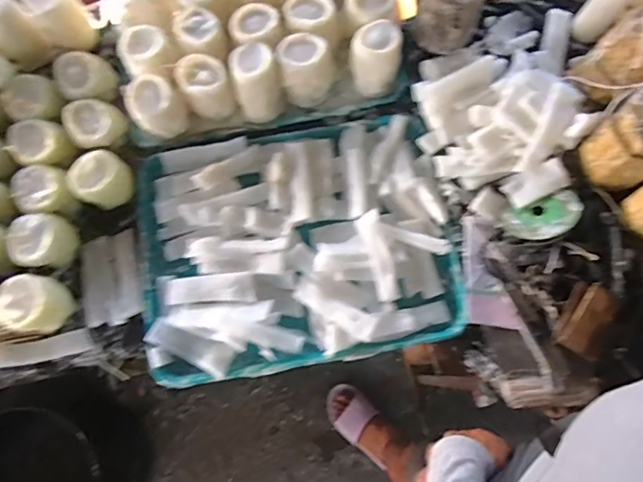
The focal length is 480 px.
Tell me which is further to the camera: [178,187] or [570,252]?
[178,187]

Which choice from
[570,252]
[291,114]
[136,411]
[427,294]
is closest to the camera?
[570,252]

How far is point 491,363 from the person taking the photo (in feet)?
2.101

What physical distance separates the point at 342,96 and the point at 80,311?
49.8 centimetres

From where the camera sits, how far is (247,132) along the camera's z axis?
72.6 centimetres

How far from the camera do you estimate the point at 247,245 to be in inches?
26.57

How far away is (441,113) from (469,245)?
188 millimetres

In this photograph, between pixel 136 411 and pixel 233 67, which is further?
pixel 136 411

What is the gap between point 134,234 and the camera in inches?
27.67

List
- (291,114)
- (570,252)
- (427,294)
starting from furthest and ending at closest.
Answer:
(291,114), (427,294), (570,252)

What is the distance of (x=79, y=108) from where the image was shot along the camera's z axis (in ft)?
2.282

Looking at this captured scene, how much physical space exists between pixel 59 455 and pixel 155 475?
30.3 cm

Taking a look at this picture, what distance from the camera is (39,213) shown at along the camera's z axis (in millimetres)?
659

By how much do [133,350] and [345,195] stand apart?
373 mm

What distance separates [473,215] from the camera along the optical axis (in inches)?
25.49

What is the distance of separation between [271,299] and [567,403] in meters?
0.396

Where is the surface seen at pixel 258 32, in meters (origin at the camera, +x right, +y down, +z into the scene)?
(-0.088, -0.292, 0.672)

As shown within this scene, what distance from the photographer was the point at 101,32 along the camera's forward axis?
78.7 cm

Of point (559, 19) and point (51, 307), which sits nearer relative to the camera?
point (51, 307)

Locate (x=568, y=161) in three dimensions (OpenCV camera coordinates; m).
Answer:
(0.330, -0.106, 0.631)

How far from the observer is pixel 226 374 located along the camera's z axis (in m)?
0.636

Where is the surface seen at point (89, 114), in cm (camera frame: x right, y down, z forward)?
(-33.2, -18.1, 69.5)

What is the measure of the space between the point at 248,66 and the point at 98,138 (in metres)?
0.244
